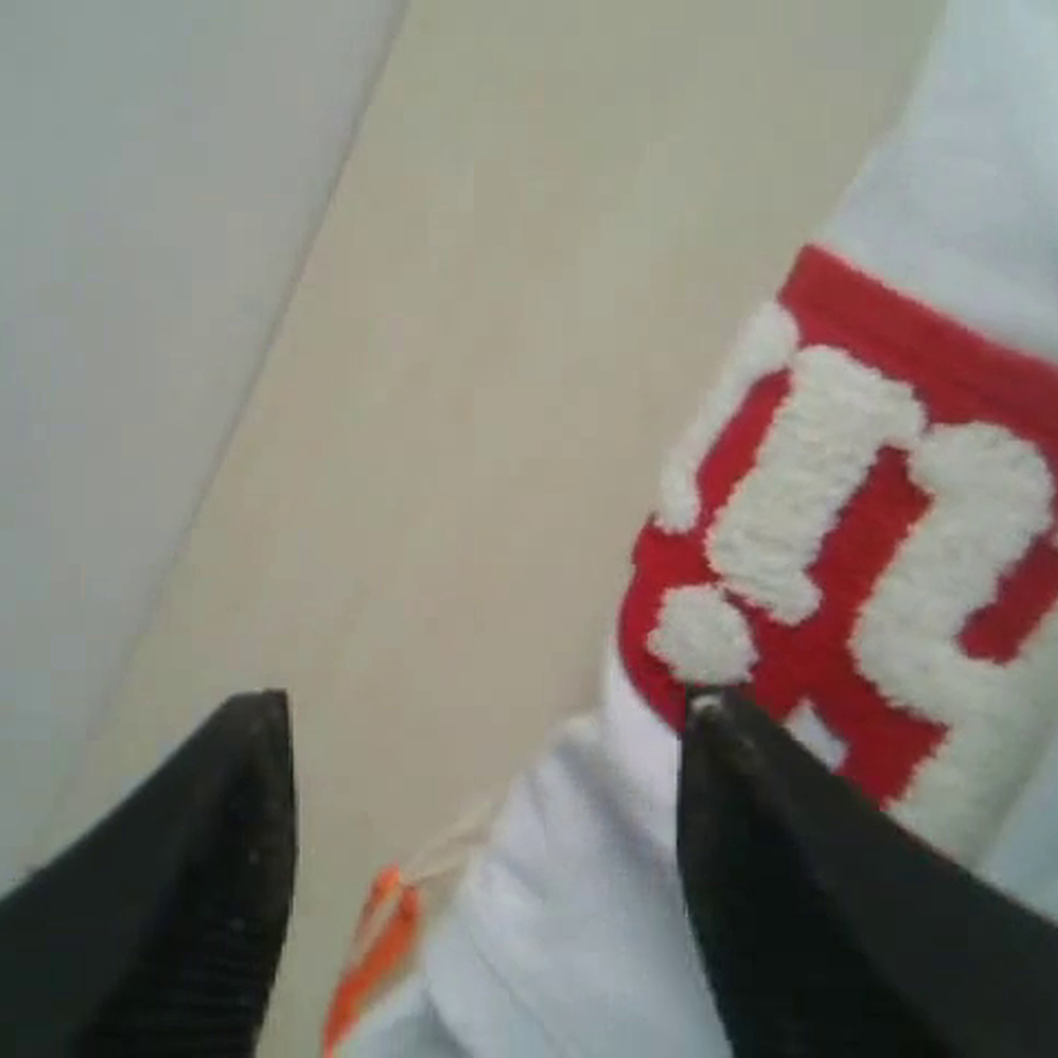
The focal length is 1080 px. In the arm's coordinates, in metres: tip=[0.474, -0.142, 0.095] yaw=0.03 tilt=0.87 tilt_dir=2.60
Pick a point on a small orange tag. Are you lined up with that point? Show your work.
Small orange tag: pixel (380, 942)
Going straight down, the gripper lands at: (851, 696)
Error right in the picture ≈ -0.170 m
Error up in the picture ≈ -0.092 m
Picture right, in the arm's axes = (cos(yaw), sin(yaw)) = (cos(0.03), sin(0.03)) = (1.000, 0.030)
Picture up, in the arm's axes = (-sin(yaw), cos(yaw)) = (-0.030, 1.000)
Move = error right × picture right + error up × picture up = -0.170 × (1.000, 0.030) + (-0.092) × (-0.030, 1.000) = (-0.167, -0.097) m
New position = tip + move = (0.474, -0.142) + (-0.167, -0.097) = (0.307, -0.239) m
Distance to move = √((-0.167)² + (-0.097)²) = 0.193 m
Lined up (within 0.02 m)? 0.193 ≥ 0.02, so no
